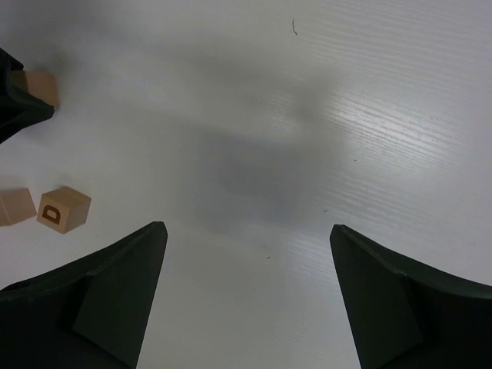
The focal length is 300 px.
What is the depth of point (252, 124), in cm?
24.9
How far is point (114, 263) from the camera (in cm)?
9.4
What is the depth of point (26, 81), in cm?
24.5
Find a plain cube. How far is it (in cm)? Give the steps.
Location: (17, 206)
Endpoints: (15, 188), (18, 222)
Span in the image = √((18 − 15)² + (222 − 188)²) = 34 px
Real span ≈ 3.4 cm
Distance = focal length × real span / span in the image = 300 × 3.4 / 34 = 30.0 cm
